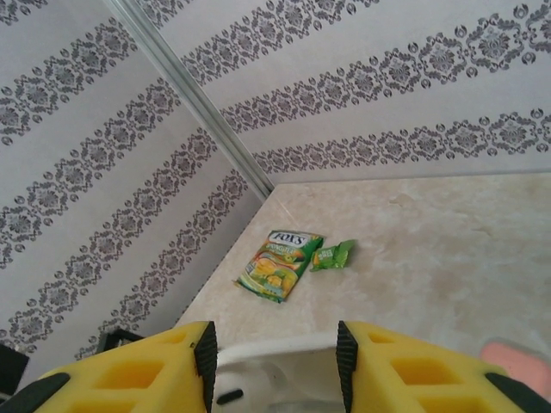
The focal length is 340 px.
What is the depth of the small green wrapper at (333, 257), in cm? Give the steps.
True size ~ 3.8 cm
Edges: (330, 247), (336, 268)
Size in pixels = sqrt((336 - 330)**2 + (268 - 247)**2) = 22 px
Depth = focal length * true size / size in pixels = 340 * 3.8 / 22 = 58.7 cm
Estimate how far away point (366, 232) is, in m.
0.59
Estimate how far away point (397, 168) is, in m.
0.63
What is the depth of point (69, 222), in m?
0.62
